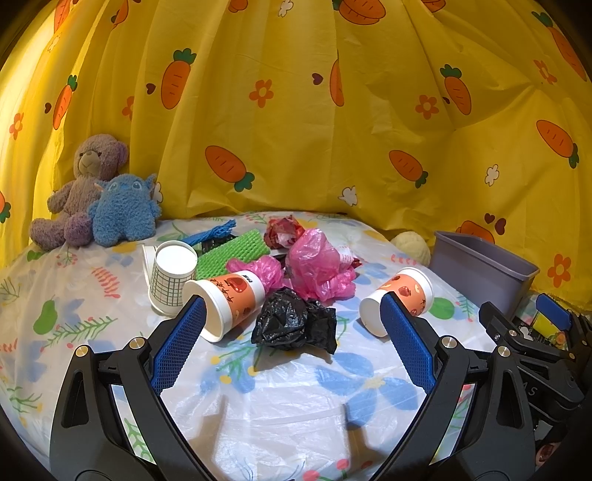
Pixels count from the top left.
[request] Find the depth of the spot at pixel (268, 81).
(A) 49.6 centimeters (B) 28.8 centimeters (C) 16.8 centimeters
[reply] (A)
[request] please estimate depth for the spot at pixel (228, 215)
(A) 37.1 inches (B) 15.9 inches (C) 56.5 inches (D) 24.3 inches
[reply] (D)
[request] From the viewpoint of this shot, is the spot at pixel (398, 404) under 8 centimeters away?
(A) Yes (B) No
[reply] (B)
